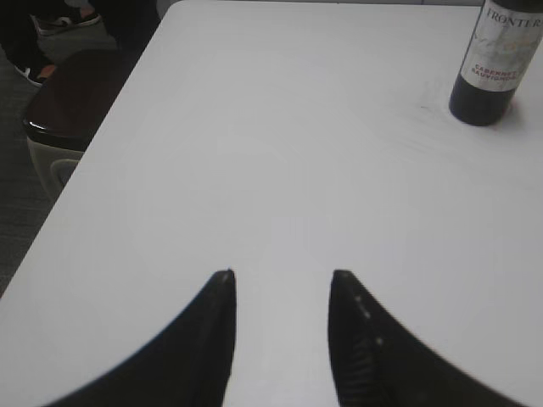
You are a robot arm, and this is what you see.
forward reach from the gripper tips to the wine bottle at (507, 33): 11.6 inches
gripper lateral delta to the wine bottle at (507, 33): 8.0 inches right
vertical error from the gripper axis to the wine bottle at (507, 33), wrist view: 2.9 inches up
